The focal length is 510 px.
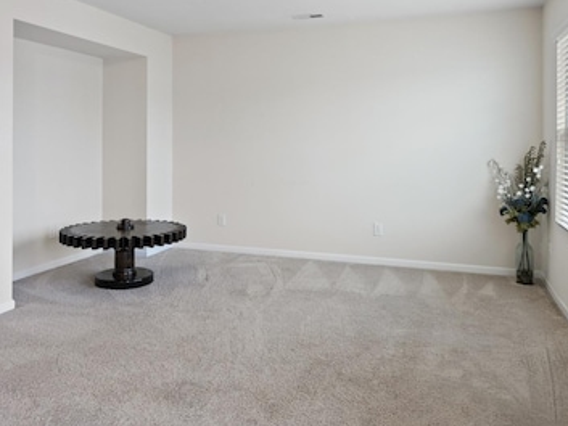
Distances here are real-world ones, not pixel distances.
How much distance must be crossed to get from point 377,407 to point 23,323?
8.06 ft

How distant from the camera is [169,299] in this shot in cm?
418

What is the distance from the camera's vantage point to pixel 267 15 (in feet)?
15.5

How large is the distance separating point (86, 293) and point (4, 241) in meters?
0.82

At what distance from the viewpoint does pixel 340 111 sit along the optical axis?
5.29m

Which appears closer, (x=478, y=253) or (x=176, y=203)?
(x=478, y=253)

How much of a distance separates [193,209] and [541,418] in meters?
4.27

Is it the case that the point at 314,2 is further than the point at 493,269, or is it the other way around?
the point at 493,269

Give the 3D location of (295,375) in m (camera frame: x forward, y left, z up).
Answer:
(2.93, -0.06, -0.87)

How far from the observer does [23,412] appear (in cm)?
250

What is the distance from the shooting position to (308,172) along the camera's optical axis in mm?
5517

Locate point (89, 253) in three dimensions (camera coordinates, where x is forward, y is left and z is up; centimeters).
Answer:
(560, 212, -42)

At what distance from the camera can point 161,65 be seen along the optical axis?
221 inches

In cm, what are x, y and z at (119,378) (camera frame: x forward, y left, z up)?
(285, 88, -87)

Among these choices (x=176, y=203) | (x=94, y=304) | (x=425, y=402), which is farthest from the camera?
(x=176, y=203)

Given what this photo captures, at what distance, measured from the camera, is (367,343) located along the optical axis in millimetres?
3400

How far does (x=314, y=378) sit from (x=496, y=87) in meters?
3.35

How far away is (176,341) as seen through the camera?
336cm

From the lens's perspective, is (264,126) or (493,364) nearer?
(493,364)

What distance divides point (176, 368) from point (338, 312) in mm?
1416

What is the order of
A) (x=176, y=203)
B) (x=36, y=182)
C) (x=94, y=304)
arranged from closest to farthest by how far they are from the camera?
1. (x=94, y=304)
2. (x=36, y=182)
3. (x=176, y=203)

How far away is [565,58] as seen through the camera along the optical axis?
3.78 meters

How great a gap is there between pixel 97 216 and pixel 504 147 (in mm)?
4301
